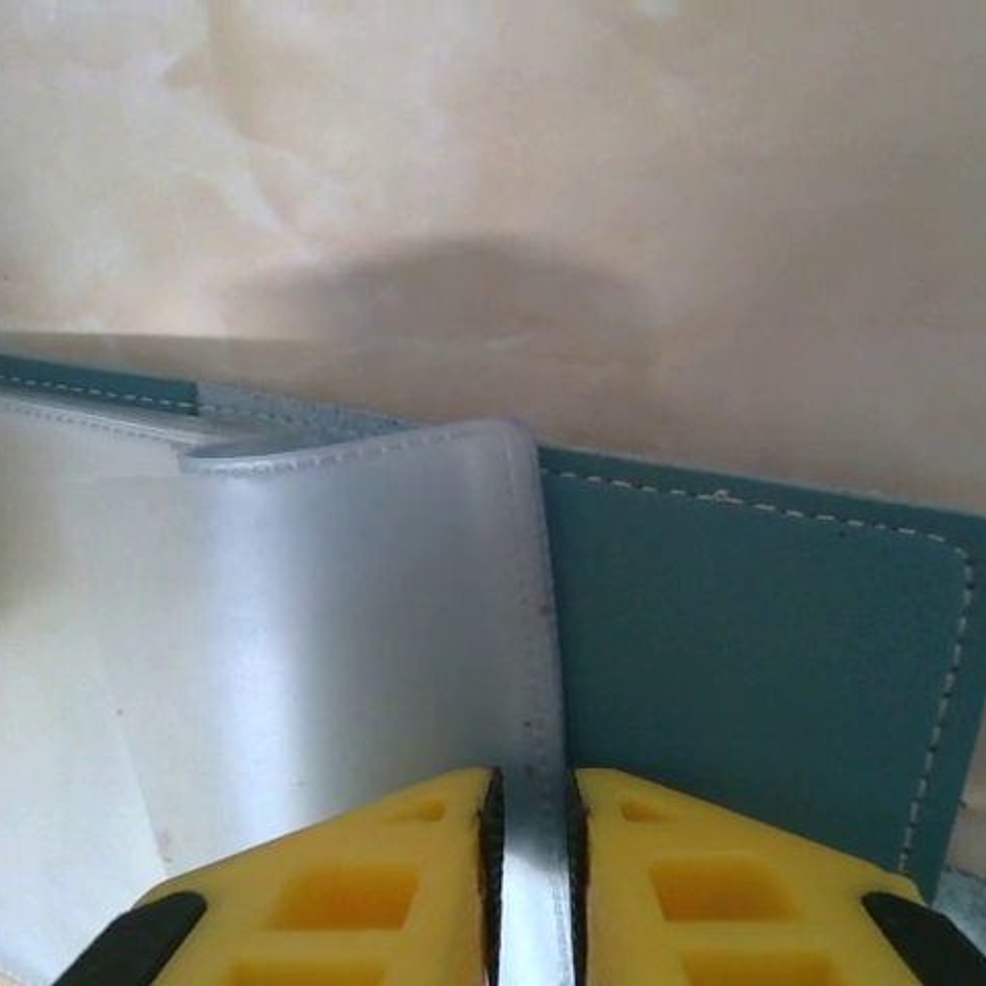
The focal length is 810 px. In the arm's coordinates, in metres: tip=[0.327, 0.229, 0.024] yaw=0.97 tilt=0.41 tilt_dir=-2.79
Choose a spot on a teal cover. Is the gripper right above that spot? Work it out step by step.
Teal cover: pixel (779, 648)
Spot straight below the gripper: (539, 801)
Error right in the picture ≈ 0.026 m
Error up in the picture ≈ 0.021 m
Picture right, in the arm's axes = (cos(yaw), sin(yaw)) = (cos(0.97), sin(0.97)) = (0.565, 0.825)
Picture up, in the arm's axes = (-sin(yaw), cos(yaw)) = (-0.825, 0.565)
Move = error right * picture right + error up * picture up = 0.026 * (0.565, 0.825) + 0.021 * (-0.825, 0.565) = (-0.003, 0.033) m
Target = tip + move = (0.327, 0.229) + (-0.003, 0.033) = (0.324, 0.262) m
Distance to move = sqrt((-0.003)^2 + 0.033^2) = 0.033 m
Lined up (within 0.02 m)? 0.033 >= 0.02, so no
